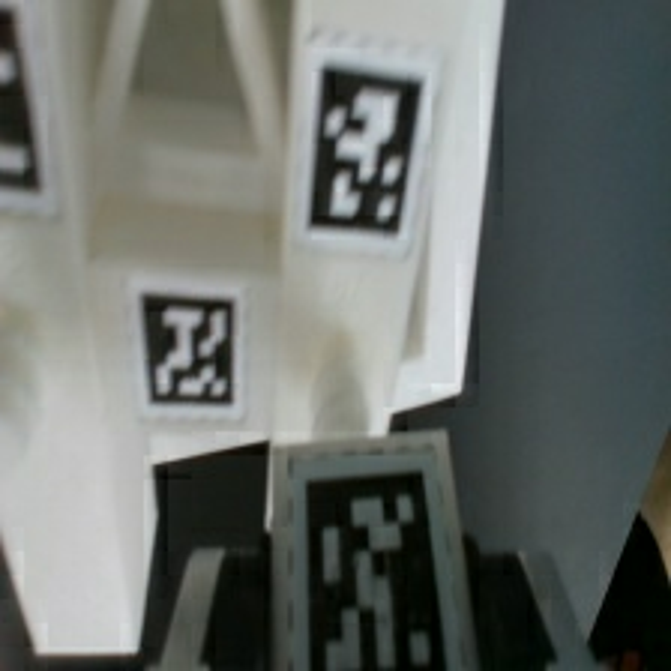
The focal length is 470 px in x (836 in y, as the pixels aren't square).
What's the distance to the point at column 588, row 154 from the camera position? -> 218 mm
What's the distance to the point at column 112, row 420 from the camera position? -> 117 mm
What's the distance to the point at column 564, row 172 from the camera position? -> 220 mm
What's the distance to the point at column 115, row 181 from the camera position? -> 101 mm
